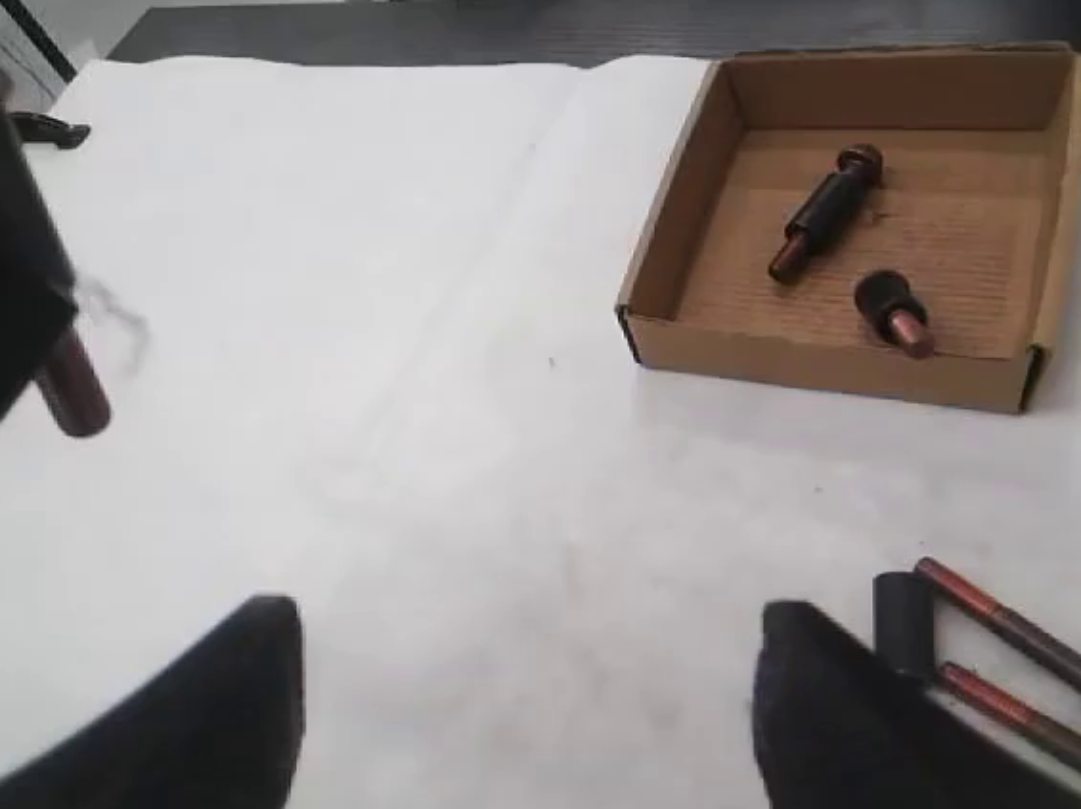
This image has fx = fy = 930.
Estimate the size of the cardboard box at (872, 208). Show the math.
True span: about 15.7 cm
Endpoints: (663, 183), (1073, 233)
Span in the image = sqrt((1073 - 663)^2 + (233 - 183)^2) = 413 px
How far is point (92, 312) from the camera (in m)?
0.542
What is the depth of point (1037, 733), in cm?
27.6
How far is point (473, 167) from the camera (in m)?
0.517
